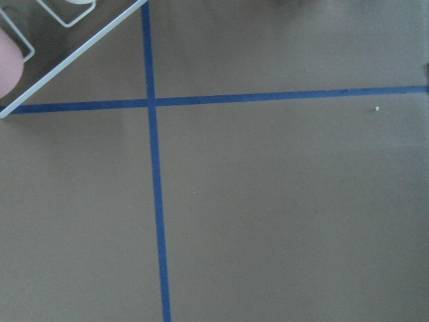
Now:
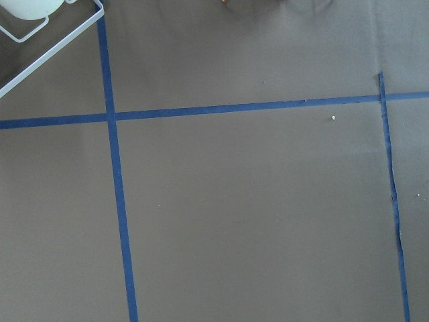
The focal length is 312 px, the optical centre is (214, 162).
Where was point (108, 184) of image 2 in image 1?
[147, 168]
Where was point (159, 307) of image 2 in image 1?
[192, 290]
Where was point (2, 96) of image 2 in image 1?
[49, 80]
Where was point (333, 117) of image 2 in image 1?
[377, 108]
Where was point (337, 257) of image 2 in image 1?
[373, 252]
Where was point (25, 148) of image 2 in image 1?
[70, 131]
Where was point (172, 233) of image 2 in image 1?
[207, 219]
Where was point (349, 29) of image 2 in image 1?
[399, 15]
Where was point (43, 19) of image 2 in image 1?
[91, 3]
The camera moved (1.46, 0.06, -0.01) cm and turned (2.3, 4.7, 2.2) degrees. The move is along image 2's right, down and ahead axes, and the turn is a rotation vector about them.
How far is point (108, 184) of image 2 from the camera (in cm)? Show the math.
Same point in image 1: (147, 168)
Lens distortion: small
Without the rotation = (147, 168) rotated by (-2.3, -4.7, -2.2) degrees = (120, 184)
Parallax in x = 120 - 108 = 12 px
Pixels from centre = 120 - 214 = -94 px
Depth = (focal length * move right - pixels from centre * move ahead) / parallax = (312 * 1.46 - (-94) * (-0.01)) / 12 = (455.52 - 0.94) / 12 = 454.58 / 12 = 37.9 cm
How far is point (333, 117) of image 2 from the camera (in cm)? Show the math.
Same point in image 1: (377, 108)
Lens distortion: small
Without the rotation = (377, 108) rotated by (-2.3, -4.7, -2.2) degrees = (343, 117)
Parallax in x = 343 - 333 = 10 px
Pixels from centre = 343 - 214 = 129 px
Depth = (focal length * move right - pixels from centre * move ahead) / parallax = (312 * 1.46 - 129 * (-0.01)) / 10 = (455.52 - (-1.29)) / 10 = 456.81 / 10 = 45.7 cm
